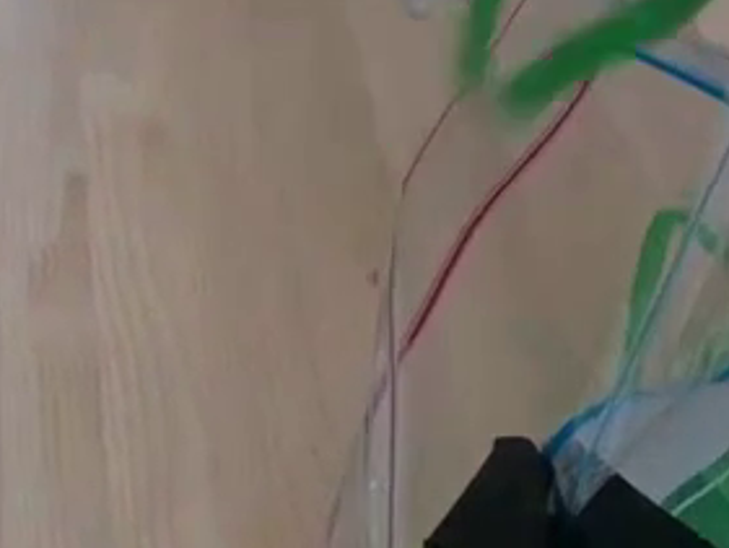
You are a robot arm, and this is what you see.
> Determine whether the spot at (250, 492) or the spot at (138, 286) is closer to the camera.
the spot at (250, 492)
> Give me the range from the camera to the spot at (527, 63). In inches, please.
13.1 inches
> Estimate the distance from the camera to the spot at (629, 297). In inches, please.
10.9 inches
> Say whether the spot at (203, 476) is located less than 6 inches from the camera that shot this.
no
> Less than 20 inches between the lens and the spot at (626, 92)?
yes
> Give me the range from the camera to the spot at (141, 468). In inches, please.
12.3 inches
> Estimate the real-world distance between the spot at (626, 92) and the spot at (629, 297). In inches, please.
3.3 inches
